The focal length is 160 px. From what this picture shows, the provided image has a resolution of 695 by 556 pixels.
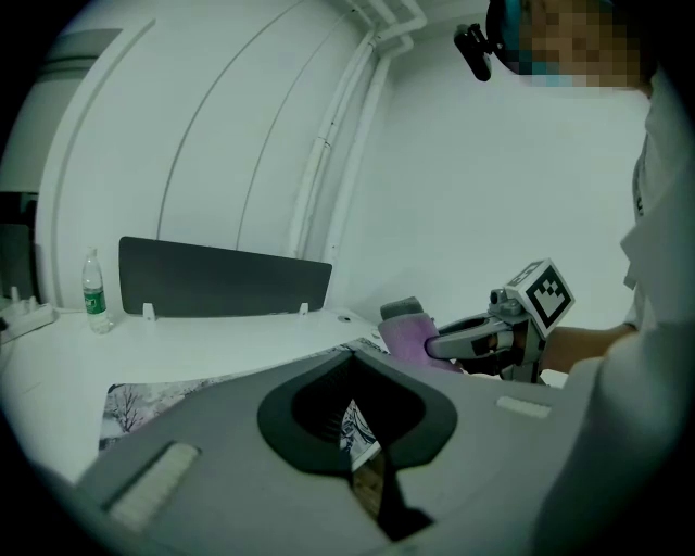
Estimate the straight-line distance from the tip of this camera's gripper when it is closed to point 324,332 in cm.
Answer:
56.0

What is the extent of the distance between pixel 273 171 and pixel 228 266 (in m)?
0.434

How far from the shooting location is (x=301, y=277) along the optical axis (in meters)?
0.681

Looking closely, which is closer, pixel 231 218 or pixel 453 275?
pixel 231 218

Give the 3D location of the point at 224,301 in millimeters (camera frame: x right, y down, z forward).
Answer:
(-437, 96, 486)

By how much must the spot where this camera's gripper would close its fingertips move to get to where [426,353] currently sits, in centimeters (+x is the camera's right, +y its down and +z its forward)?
(9.3, 5.2, 8.2)

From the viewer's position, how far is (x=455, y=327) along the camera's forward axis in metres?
0.213

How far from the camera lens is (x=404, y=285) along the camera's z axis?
777 mm

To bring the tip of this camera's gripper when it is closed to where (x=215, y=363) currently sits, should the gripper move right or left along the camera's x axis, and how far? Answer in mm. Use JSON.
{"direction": "left", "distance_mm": 340}

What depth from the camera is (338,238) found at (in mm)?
808

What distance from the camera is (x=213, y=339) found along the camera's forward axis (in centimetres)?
38.3

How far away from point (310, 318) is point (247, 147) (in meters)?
0.771

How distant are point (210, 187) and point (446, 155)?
1055 mm

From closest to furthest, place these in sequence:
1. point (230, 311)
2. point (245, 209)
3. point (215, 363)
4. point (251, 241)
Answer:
point (215, 363) → point (230, 311) → point (245, 209) → point (251, 241)

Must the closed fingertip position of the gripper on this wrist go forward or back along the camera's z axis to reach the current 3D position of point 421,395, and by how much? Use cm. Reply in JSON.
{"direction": "back", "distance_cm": 5.7}

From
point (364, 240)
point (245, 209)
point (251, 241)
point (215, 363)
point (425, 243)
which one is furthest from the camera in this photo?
point (364, 240)

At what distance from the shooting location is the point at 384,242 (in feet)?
2.746

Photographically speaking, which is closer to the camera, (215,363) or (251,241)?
(215,363)

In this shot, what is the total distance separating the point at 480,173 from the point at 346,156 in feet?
2.267

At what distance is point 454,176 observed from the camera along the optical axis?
0.639 meters

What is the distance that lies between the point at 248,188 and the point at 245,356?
60.0cm

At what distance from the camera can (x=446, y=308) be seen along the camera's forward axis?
0.666m

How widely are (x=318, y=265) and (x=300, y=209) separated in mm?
255

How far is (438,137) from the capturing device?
66.3 centimetres

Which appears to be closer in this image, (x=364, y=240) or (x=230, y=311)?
(x=230, y=311)

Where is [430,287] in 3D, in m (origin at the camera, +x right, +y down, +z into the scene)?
(0.374, 0.062, 0.710)

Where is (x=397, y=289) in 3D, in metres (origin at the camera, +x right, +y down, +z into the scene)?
(0.241, 0.077, 0.795)
